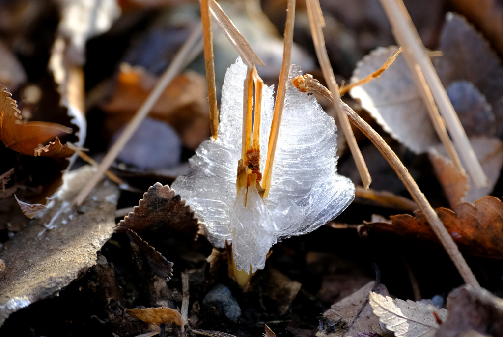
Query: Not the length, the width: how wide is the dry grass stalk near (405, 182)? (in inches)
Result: 0.1 in
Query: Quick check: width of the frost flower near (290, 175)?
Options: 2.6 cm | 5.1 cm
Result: 5.1 cm
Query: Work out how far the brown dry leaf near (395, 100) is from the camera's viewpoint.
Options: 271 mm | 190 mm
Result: 190 mm
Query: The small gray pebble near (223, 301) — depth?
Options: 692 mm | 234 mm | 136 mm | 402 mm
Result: 136 mm
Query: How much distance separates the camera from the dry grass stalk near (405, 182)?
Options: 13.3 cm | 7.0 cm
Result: 13.3 cm
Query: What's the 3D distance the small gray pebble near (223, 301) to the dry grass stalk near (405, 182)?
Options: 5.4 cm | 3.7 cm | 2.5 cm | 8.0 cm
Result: 5.4 cm
